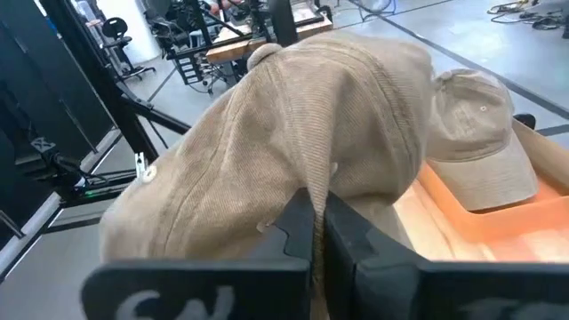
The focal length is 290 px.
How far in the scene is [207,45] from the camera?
2136mm

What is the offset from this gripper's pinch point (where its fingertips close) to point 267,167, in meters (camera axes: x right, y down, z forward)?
(-0.017, -0.015, 0.003)

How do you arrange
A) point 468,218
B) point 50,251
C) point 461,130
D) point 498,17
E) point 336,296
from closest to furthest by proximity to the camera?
point 336,296
point 468,218
point 461,130
point 50,251
point 498,17

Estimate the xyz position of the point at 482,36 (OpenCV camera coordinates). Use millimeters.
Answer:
(2201, -1356, 3167)

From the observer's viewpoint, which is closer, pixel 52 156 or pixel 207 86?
pixel 52 156

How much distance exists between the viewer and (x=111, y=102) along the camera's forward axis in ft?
1.912

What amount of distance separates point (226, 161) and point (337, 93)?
5.1cm

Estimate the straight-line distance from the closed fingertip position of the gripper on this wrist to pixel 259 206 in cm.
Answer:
2.0

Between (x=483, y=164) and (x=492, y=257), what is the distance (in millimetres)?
137

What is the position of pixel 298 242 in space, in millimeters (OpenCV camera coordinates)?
(3, 19, 67)

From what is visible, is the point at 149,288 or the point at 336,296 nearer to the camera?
the point at 149,288

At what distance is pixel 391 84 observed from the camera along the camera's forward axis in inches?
4.42

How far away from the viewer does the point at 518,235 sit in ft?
1.335

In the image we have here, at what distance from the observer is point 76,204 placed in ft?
2.474

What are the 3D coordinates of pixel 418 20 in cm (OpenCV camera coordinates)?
(197.1, -203.8, 419.4)

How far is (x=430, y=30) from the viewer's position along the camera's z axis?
3.724 meters

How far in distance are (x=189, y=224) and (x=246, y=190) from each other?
0.088ft

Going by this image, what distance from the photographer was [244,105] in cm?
12.0

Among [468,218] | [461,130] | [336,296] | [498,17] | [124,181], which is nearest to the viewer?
[336,296]

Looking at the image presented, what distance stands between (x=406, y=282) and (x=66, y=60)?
4.074m

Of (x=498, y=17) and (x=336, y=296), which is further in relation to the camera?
(x=498, y=17)

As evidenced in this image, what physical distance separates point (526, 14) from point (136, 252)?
15.147 ft

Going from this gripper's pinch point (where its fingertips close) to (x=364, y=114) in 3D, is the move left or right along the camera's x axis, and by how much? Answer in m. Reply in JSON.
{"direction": "right", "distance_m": 0.021}

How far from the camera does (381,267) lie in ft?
0.174

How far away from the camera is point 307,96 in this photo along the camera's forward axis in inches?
4.20

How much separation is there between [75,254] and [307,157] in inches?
97.85

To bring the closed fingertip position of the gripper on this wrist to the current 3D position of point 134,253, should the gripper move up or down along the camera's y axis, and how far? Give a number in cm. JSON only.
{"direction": "down", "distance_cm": 2.3}
